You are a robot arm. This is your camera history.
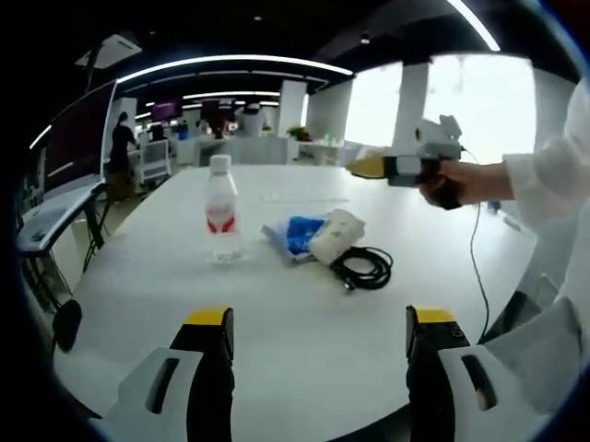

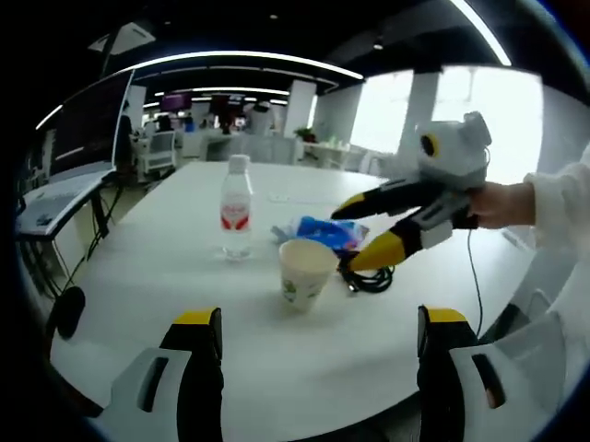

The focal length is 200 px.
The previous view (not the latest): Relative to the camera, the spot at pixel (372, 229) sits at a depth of 48.8 centimeters.
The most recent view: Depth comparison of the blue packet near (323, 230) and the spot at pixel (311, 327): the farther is the blue packet near (323, 230).
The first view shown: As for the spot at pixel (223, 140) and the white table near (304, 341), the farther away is the spot at pixel (223, 140).
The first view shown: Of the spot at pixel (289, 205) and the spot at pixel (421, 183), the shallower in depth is the spot at pixel (421, 183).
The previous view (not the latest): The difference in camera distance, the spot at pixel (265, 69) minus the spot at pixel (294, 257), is 330.8 centimeters.
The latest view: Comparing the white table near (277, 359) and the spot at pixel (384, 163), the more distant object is the spot at pixel (384, 163).
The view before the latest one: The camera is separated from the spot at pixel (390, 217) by 57.6 centimeters.
